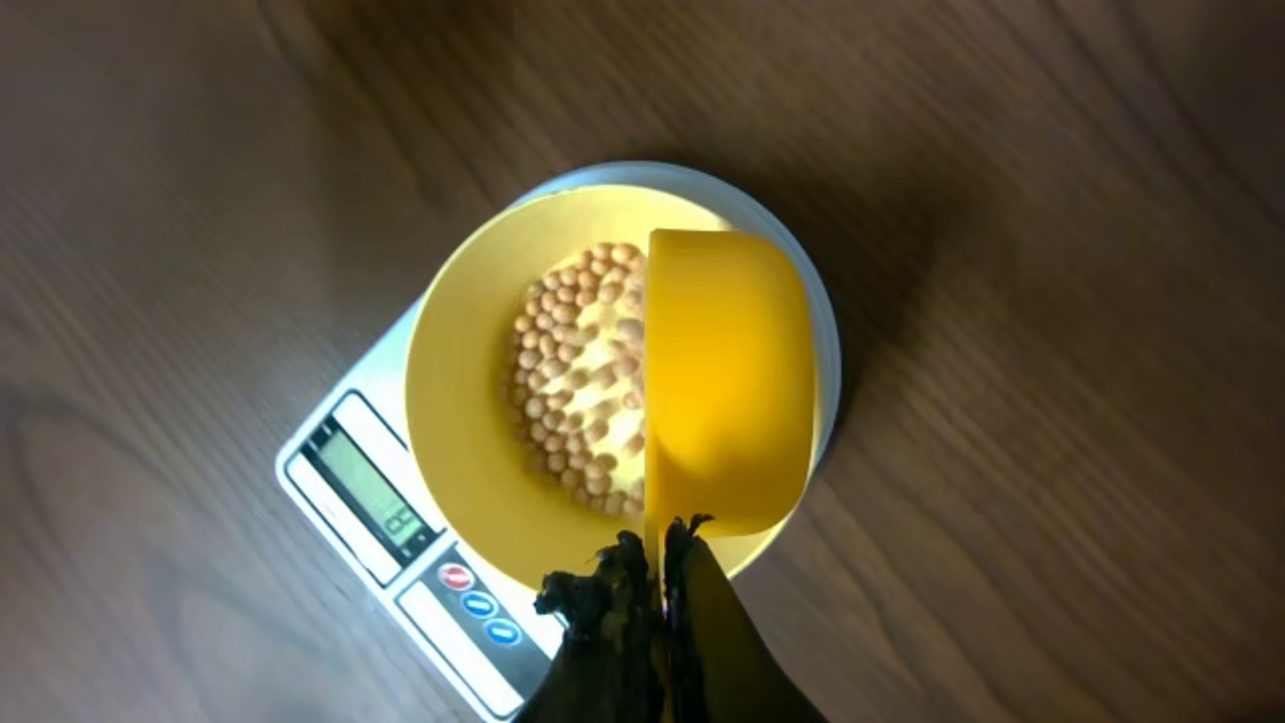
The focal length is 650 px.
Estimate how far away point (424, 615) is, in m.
0.268
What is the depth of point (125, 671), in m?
0.313
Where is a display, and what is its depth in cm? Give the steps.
Location: (346, 460)
Opposite edges: (327, 441), (411, 535)
Size in the image = sqrt((411 - 327)**2 + (535 - 441)**2) = 126 px
True size ~ 5.2 cm
Distance = focal length * true size / size in the image = 650 * 5.2 / 126 = 26.8 cm
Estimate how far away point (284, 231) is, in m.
0.284
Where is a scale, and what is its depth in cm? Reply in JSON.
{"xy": [462, 609], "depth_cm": 26.3}
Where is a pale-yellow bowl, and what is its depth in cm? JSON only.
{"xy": [515, 519], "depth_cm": 20.7}
